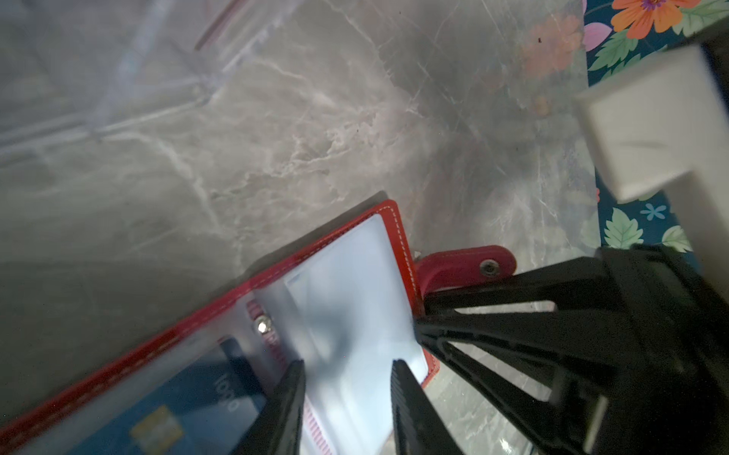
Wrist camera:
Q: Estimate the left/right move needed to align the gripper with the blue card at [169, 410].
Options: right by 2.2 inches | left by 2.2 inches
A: left by 2.2 inches
